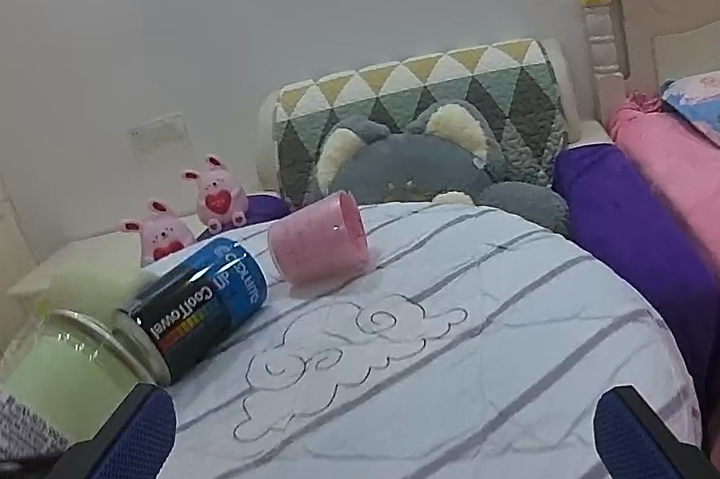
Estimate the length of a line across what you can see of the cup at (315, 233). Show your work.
Physical size ≈ 6.3 cm
Opposite edges: (304, 208), (337, 280)
Size in pixels = √((337 - 304)² + (280 - 208)²) = 79 px
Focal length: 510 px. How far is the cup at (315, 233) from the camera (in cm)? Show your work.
Distance from the camera = focal length × physical size / size in pixels = 510 × 6.3 / 79 = 40.7 cm
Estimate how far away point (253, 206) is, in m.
1.088
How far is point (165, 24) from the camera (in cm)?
126.7
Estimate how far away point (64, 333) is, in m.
0.179
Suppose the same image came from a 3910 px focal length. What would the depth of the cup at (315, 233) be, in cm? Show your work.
Distance from the camera = focal length × physical size / size in pixels = 3910 × 6.3 / 79 = 311.8 cm
